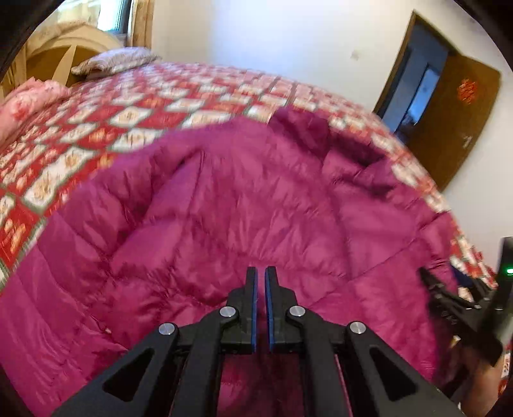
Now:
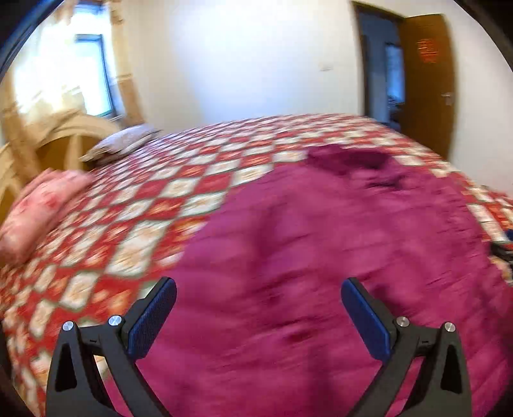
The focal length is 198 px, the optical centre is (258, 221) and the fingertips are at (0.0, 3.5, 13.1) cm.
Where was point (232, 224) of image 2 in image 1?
[124, 171]
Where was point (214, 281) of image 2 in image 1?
[74, 244]
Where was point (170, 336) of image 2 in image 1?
[31, 293]
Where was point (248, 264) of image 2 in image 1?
[116, 233]
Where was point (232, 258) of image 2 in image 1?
[101, 218]
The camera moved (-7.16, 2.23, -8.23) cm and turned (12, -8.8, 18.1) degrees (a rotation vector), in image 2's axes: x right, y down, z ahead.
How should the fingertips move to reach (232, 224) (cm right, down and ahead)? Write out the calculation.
In image 1: (124, 171)
Lens distortion: too large to triangulate
Depth ≈ 24.3 cm
Right of the camera = (x − centre x) × depth ÷ focal length = (232 − 258) × 24.3 ÷ 198 = -3.2 cm
Down from the camera = (y − centre y) × depth ÷ focal length = (224 − 221) × 24.3 ÷ 198 = 0.4 cm
Offset = (right, down, depth) − fingertips = (-3.2, 0.4, 24.3) − (0.0, 3.5, 13.1) = (-3.2, -3.1, 11.2) cm
Between the fingers? no
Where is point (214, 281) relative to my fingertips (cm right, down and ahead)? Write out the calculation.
In image 1: (74, 244)
Lens distortion: too large to triangulate
Depth ≈ 19.8 cm
Right of the camera ≈ -4.7 cm
Down from the camera ≈ 6.3 cm
Offset = (right, down, depth) − fingertips = (-4.7, 6.3, 19.8) − (0.0, 3.5, 13.1) = (-4.7, 2.8, 6.7) cm
Between the fingers? no
